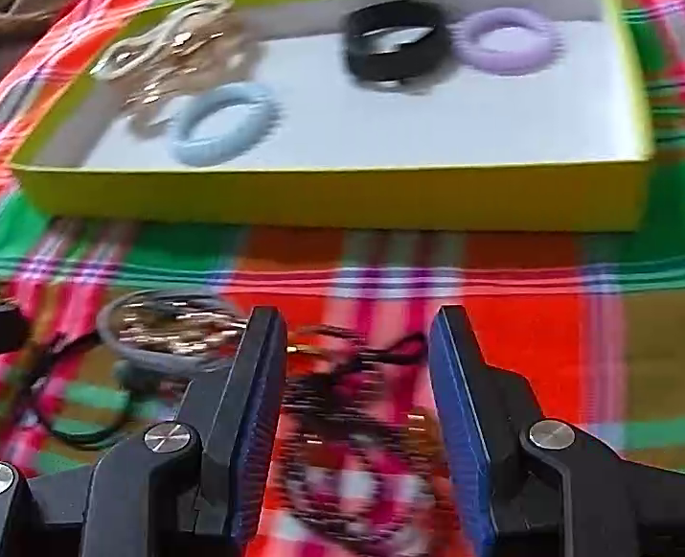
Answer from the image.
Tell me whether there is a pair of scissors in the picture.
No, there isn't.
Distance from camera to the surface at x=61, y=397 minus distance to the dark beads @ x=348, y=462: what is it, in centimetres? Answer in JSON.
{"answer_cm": 3.7}
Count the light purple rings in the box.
One.
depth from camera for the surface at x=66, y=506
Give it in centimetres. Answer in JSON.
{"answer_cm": 7.3}
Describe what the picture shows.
A gripper with two dark jaws reaches over a pile of beaded jewellery on a colourful plaid cloth, with a shallow yellow-edged box holding ring-shaped bands and other jewellery behind it.
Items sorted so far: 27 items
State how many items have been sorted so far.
27 items.
